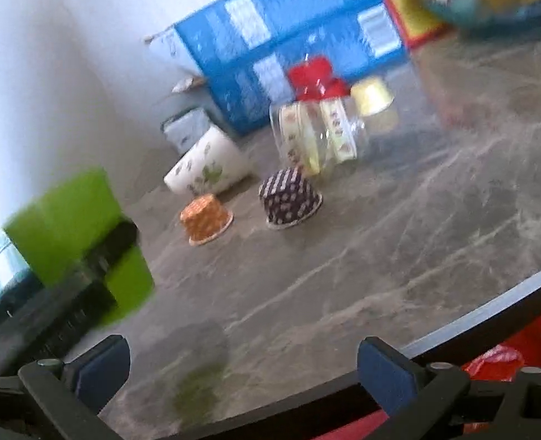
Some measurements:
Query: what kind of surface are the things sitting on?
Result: they're on a grey marble-patterned tabletop.
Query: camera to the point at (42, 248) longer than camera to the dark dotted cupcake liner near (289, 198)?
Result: no
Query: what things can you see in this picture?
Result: cups, a clear container, a blue box, gripper parts
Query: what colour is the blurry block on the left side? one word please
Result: green
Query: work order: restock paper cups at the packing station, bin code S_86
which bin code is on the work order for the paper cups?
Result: the bin code is S_86.
